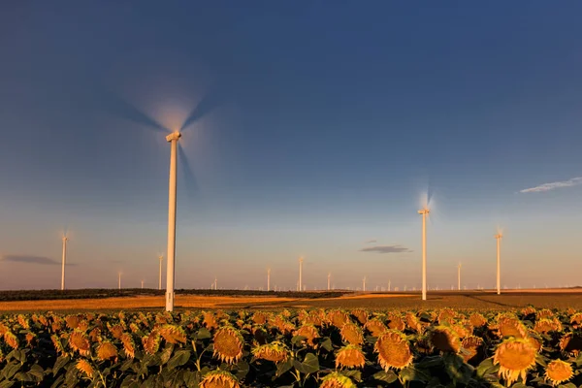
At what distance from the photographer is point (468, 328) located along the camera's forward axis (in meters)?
4.73

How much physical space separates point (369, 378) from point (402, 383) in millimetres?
242

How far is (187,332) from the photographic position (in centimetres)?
457

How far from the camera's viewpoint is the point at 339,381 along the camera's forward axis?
251cm

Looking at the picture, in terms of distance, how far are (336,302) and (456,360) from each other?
2403 inches

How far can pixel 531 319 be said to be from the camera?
666cm

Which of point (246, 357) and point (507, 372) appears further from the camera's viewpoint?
point (246, 357)

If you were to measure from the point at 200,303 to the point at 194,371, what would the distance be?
61673 millimetres

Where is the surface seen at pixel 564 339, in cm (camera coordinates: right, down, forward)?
(240, 127, 417)

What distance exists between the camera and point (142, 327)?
6059 mm

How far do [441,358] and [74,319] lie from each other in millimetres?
5550

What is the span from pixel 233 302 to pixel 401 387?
6547cm

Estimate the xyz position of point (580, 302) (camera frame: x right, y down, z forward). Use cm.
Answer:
(3502, 1308, 5750)

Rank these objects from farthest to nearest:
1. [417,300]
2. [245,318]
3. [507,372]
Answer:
1. [417,300]
2. [245,318]
3. [507,372]

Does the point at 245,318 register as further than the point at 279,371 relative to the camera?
Yes

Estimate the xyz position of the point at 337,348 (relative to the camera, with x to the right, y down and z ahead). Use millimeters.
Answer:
(402, 1351, 4152)

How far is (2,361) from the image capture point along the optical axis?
5078mm

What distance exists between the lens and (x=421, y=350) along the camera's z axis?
11.6 ft

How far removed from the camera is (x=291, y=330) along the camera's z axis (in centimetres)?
494

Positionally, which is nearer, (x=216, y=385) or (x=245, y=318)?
(x=216, y=385)

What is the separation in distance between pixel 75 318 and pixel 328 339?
438 centimetres

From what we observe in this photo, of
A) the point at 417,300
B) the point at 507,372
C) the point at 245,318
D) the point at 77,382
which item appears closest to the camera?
the point at 507,372

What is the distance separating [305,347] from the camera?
4000 mm
